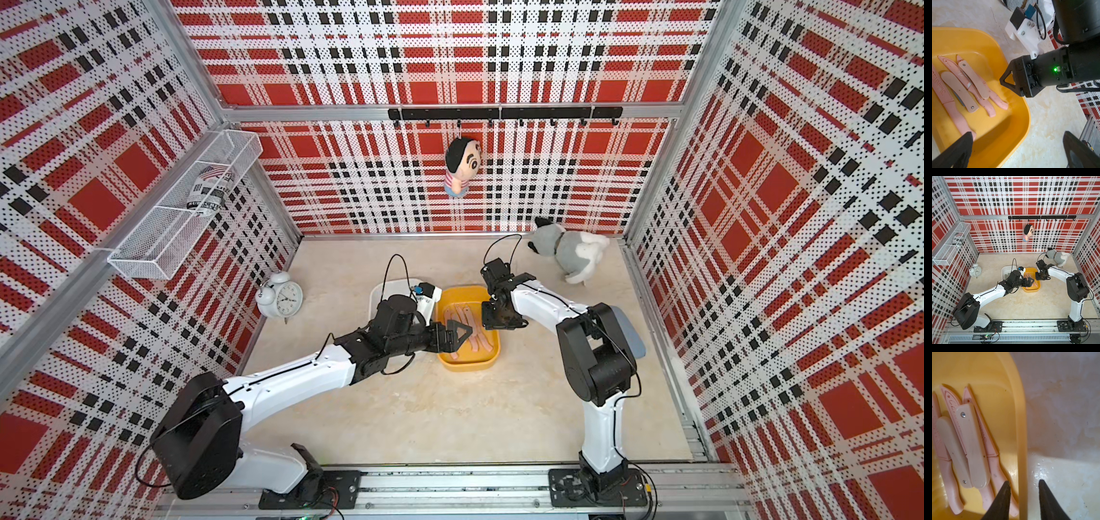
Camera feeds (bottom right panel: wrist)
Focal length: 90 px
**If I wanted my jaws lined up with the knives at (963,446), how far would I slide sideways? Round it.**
Left by 0.09 metres

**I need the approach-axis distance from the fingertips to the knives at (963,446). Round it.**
Roughly 0.05 metres

